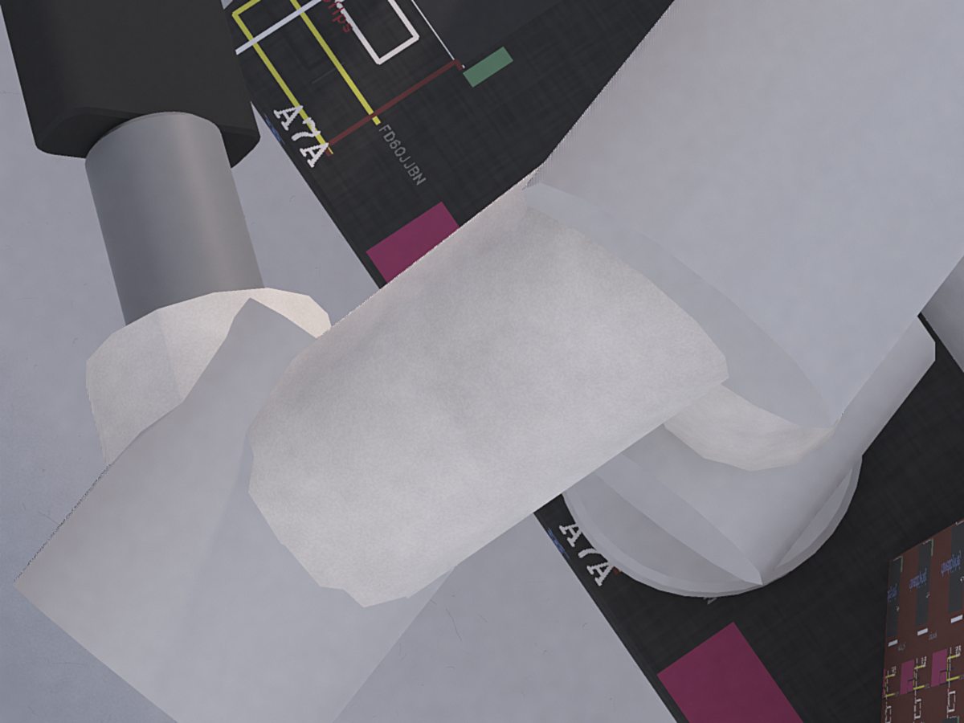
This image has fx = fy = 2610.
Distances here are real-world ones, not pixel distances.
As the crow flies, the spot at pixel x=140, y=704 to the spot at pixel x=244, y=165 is 16 inches.
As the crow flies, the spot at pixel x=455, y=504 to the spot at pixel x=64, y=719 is 48 inches.
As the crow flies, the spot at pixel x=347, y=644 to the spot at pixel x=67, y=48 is 9 inches.
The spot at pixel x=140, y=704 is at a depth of 76 inches.
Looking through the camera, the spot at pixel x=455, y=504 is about 30 inches away.
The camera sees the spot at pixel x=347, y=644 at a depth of 31 inches.
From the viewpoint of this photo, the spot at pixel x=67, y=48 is 34 inches away.
